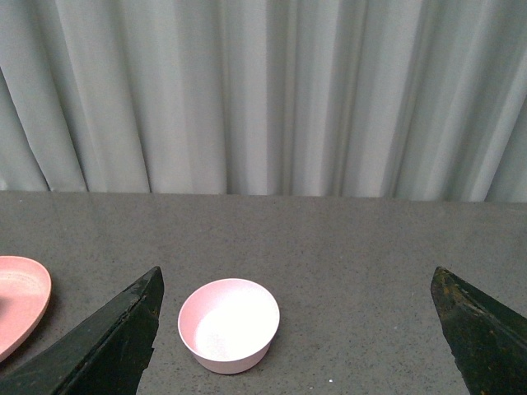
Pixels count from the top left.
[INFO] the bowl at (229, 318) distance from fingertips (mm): 374
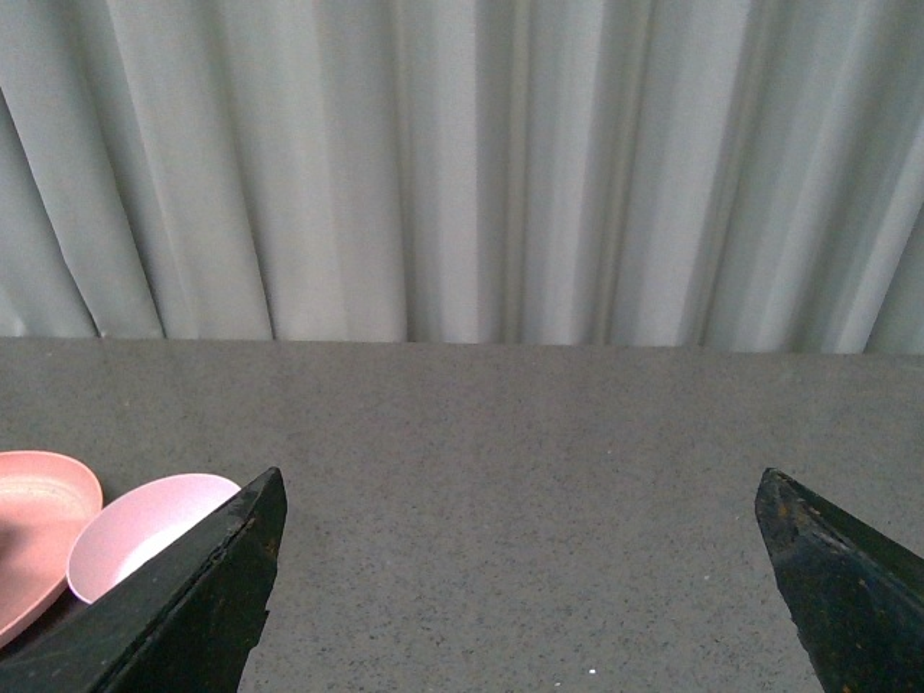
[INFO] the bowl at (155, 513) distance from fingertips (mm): 439
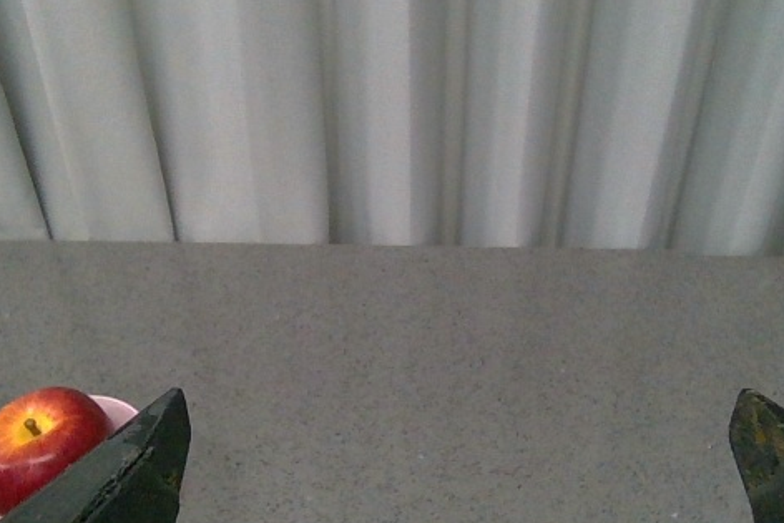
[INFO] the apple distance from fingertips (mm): 353
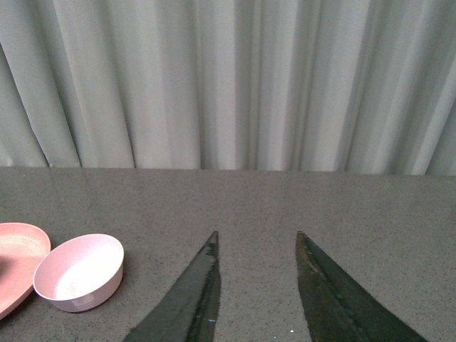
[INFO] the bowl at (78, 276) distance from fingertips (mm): 434
